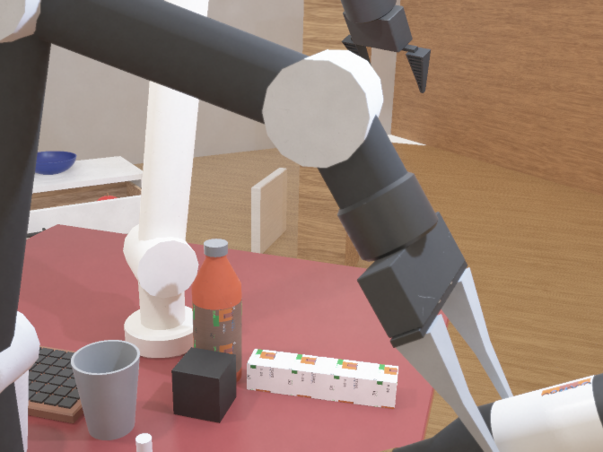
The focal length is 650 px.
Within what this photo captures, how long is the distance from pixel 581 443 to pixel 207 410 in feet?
1.533

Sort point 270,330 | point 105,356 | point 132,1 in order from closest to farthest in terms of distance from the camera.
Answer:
1. point 132,1
2. point 105,356
3. point 270,330

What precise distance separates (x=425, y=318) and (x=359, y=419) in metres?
0.412

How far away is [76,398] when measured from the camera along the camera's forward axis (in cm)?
79.9

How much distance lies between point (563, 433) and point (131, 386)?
1.569ft

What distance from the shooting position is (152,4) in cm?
44.2

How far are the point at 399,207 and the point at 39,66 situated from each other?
277 millimetres

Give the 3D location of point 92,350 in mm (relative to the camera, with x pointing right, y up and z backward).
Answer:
(-245, -146, -769)

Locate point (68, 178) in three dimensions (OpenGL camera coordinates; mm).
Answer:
(-646, 131, -1815)

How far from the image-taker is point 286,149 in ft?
1.461

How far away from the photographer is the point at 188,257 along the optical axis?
0.891 m

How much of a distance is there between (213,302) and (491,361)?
1.311ft

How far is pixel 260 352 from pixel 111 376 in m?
0.216

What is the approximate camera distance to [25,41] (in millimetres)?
454

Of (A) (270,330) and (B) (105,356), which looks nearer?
(B) (105,356)

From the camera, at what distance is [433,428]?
1781 millimetres

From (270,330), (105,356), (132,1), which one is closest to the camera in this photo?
(132,1)

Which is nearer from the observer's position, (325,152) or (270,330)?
(325,152)

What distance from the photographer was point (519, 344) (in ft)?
7.287

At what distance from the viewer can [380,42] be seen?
0.924 meters

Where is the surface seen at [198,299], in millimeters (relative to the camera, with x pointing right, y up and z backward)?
(-129, -92, -818)

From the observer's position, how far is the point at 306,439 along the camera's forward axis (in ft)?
2.494
